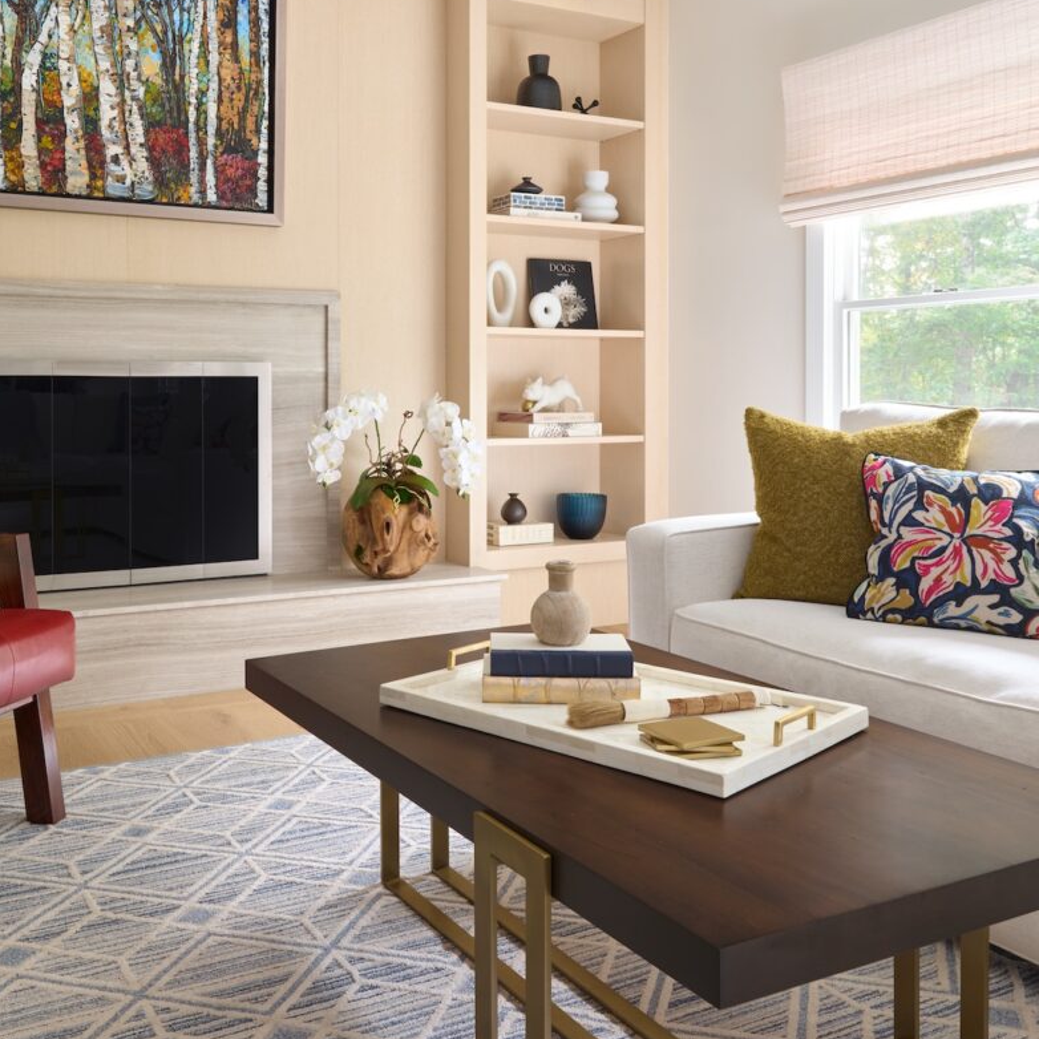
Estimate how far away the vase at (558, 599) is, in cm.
179.9
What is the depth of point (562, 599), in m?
1.753
